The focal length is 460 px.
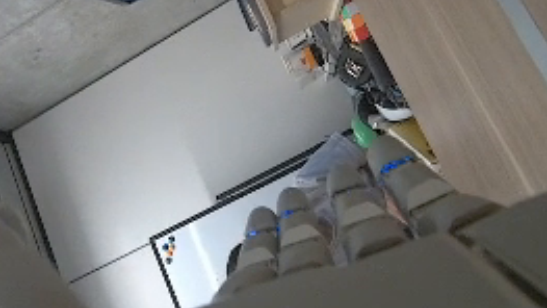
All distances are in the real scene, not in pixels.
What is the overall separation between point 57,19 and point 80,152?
0.794m

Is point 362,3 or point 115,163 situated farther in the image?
point 115,163

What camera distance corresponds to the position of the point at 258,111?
2246 mm

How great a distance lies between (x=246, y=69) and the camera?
7.474ft

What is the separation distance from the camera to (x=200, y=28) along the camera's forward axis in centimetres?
233.0

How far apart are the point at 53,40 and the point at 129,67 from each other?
1.770ft

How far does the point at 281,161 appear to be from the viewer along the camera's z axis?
220.5 centimetres

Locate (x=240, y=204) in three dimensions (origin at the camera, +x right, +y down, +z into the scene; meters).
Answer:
(-0.159, 0.201, 1.998)

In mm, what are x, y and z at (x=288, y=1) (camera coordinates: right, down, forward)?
(13, -190, 642)

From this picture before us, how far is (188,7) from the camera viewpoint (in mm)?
2211

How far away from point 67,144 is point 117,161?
0.314 metres

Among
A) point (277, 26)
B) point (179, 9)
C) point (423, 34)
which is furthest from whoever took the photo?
point (179, 9)

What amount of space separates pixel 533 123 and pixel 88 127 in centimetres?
232.3

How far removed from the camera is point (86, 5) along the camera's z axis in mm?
1755

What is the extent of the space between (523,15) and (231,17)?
7.056 feet

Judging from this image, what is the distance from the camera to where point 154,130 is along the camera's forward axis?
7.518 feet

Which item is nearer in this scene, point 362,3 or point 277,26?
point 362,3

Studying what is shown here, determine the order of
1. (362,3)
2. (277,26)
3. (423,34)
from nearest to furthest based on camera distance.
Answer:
(423,34) → (362,3) → (277,26)

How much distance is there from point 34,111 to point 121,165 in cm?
58.6

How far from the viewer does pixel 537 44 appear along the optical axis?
0.896 ft

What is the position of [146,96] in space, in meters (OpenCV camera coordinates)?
(-0.670, -0.275, 2.315)

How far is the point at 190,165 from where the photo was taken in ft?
7.391

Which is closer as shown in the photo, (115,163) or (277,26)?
(277,26)
